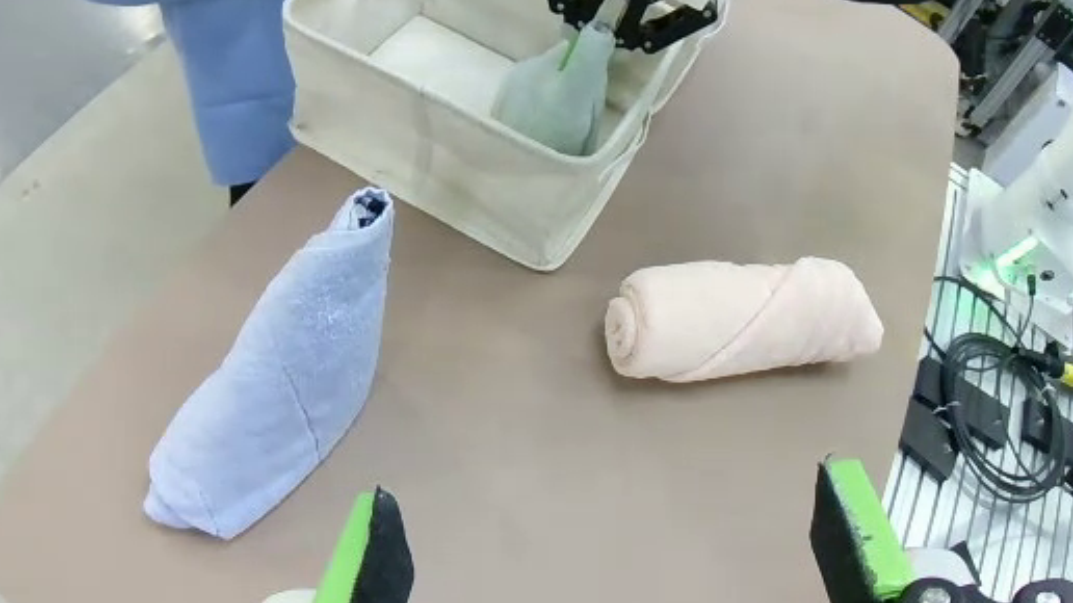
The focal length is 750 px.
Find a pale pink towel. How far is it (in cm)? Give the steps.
Location: (687, 321)
Endpoints: (736, 264), (748, 372)
Size in the image = √((748 - 736)² + (372 - 264)²) = 109 px
True size ≈ 8.5 cm
Distance = focal length × true size / size in the image = 750 × 8.5 / 109 = 58.5 cm
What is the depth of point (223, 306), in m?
0.549
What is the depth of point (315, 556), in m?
0.473
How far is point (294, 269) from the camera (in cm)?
39.8
